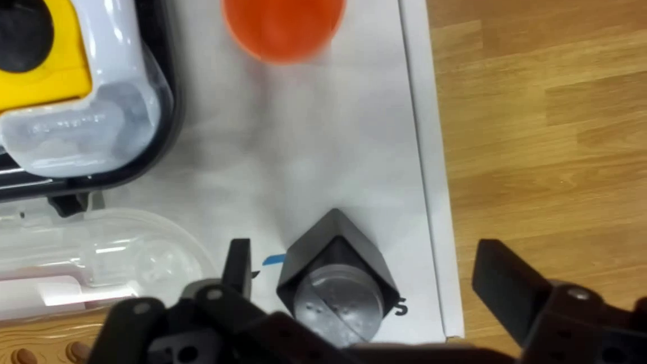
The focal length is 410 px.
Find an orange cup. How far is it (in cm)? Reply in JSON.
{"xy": [283, 30], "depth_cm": 13.3}
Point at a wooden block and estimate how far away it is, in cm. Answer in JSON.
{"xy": [16, 355], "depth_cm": 21.1}
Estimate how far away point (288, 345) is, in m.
0.09
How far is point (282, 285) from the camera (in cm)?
15.2
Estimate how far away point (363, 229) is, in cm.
20.2
